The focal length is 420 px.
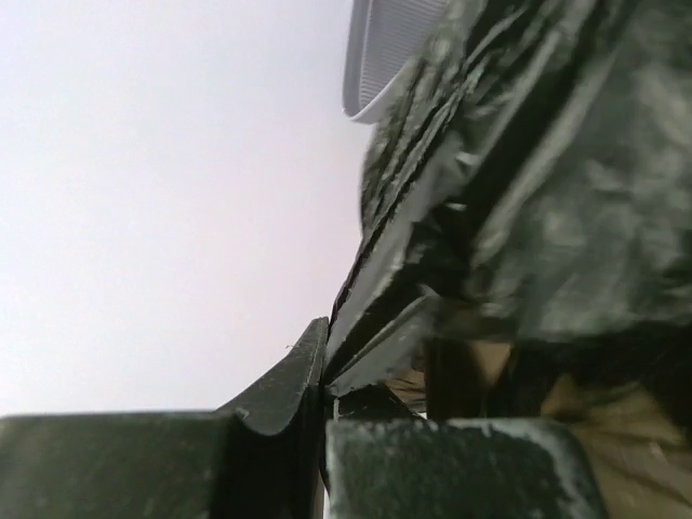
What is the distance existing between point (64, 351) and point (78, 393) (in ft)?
0.154

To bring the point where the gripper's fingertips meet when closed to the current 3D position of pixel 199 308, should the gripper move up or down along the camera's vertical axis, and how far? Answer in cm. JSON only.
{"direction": "down", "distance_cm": 2.6}

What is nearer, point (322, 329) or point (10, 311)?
point (322, 329)

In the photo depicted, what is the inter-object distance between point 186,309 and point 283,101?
0.820 ft

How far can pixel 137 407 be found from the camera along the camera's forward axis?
456 mm

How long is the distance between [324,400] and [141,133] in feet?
1.391

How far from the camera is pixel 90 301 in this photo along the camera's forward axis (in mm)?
427

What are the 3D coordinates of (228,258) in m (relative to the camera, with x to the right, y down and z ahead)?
(-0.137, -0.005, 0.463)

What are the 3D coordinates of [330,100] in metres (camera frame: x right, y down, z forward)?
(-0.025, -0.182, 0.469)

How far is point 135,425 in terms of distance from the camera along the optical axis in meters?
0.034

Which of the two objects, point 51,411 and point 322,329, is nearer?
point 322,329

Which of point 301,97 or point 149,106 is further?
point 301,97

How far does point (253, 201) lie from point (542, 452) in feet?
1.490

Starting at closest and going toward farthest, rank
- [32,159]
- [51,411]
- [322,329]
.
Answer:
[322,329] < [32,159] < [51,411]

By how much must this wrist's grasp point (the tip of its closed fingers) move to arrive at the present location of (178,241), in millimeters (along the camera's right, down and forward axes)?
(-176, -47, 297)

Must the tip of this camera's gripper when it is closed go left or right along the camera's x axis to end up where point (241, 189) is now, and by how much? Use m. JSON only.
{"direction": "left", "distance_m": 0.112}

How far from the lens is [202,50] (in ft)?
1.390

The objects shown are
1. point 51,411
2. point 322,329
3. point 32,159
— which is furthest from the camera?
point 51,411

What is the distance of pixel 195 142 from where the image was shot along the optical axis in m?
0.435

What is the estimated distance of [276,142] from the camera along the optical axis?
459 millimetres

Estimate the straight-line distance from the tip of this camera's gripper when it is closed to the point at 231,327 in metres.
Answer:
0.355

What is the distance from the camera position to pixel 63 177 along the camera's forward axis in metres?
0.404

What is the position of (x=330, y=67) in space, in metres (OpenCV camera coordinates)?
(-0.025, -0.216, 0.463)

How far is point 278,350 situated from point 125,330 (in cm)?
16.5

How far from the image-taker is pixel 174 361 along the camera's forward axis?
18.20 inches

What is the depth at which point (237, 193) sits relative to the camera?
45.5cm

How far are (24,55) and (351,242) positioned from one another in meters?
0.361
